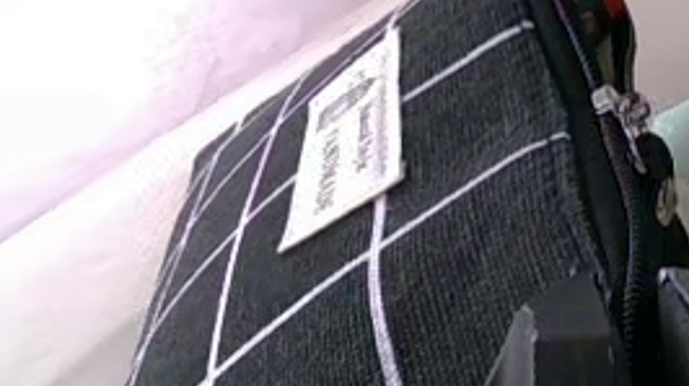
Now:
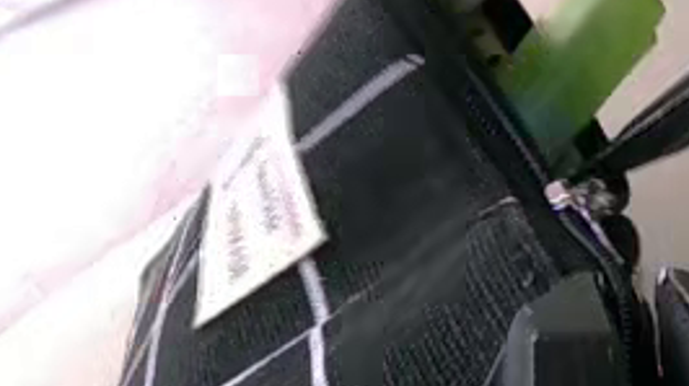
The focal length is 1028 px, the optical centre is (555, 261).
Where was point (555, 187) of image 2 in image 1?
moved
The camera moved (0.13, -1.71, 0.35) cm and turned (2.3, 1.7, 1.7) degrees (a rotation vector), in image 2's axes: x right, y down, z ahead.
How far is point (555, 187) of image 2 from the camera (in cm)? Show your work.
In image 1: it moved, so can't triangulate
Depth by eye ≈ 13.6 cm
